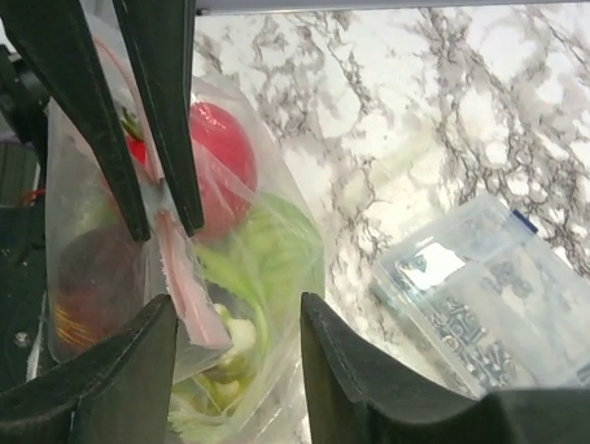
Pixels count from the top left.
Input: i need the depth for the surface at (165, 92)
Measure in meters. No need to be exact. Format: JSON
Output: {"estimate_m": 0.12}
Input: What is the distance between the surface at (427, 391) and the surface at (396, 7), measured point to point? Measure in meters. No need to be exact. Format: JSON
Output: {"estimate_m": 0.68}
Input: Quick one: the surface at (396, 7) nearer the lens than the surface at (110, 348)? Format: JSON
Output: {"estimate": false}
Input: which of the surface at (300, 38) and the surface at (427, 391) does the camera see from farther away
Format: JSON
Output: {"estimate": "surface at (300, 38)"}
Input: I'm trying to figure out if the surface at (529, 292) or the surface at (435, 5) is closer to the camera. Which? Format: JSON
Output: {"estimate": "surface at (529, 292)"}
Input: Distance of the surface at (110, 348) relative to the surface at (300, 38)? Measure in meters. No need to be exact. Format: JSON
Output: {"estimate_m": 0.59}
